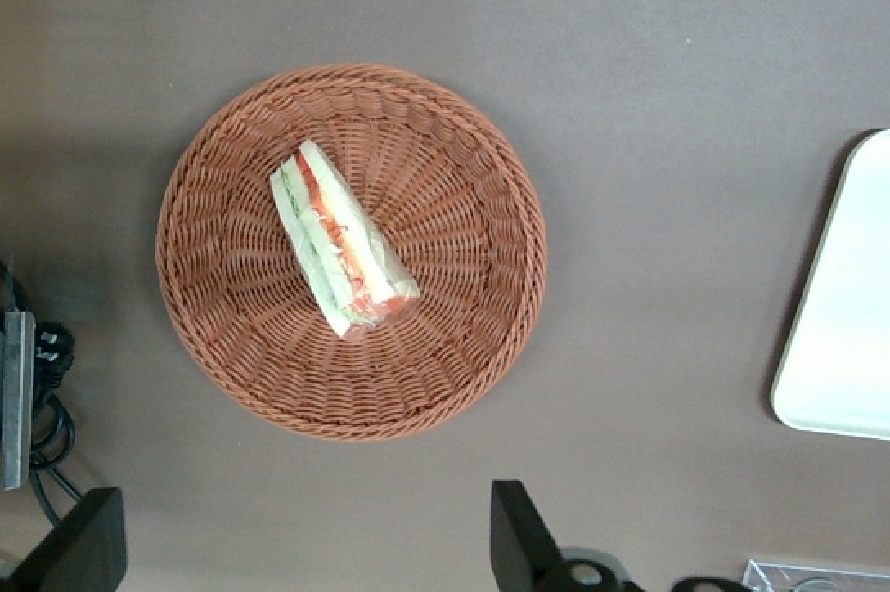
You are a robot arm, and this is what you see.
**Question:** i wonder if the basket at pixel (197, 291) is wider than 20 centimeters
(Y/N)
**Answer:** Y.

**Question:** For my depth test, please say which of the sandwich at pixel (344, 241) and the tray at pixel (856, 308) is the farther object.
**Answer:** tray

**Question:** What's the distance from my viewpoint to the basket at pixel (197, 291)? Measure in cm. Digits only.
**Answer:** 50.2

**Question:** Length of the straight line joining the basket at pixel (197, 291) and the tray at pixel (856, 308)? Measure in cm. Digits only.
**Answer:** 55.2

